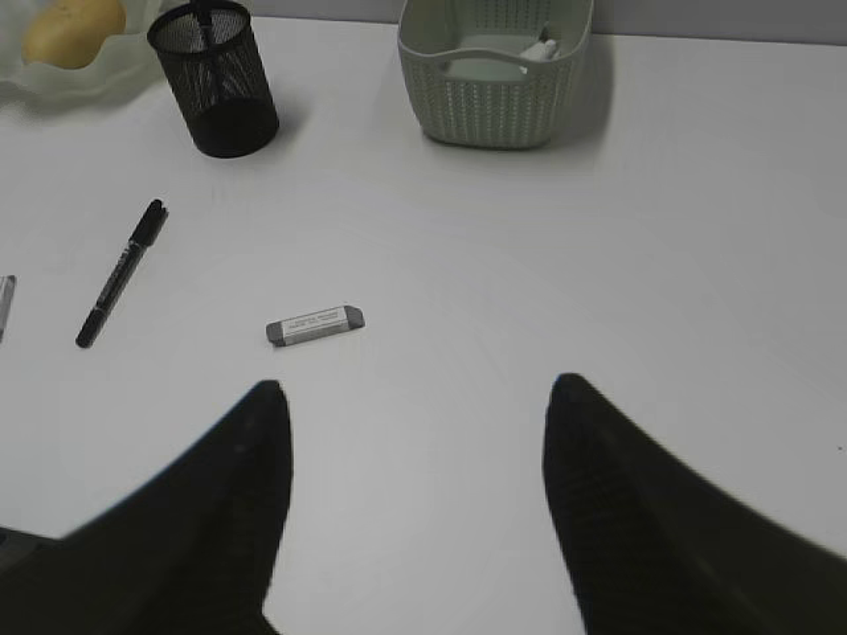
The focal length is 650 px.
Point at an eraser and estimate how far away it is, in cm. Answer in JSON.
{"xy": [346, 318], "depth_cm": 43.5}
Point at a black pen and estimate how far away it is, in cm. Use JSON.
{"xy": [154, 217], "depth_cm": 51.6}
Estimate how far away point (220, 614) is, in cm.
8.3
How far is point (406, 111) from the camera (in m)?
0.592
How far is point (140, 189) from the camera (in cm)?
55.1
